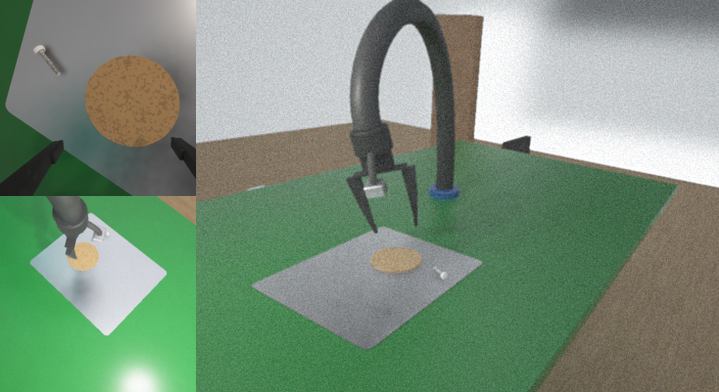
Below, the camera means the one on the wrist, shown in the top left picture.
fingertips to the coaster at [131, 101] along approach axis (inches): 2.3
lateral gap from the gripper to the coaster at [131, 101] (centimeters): right by 1.6
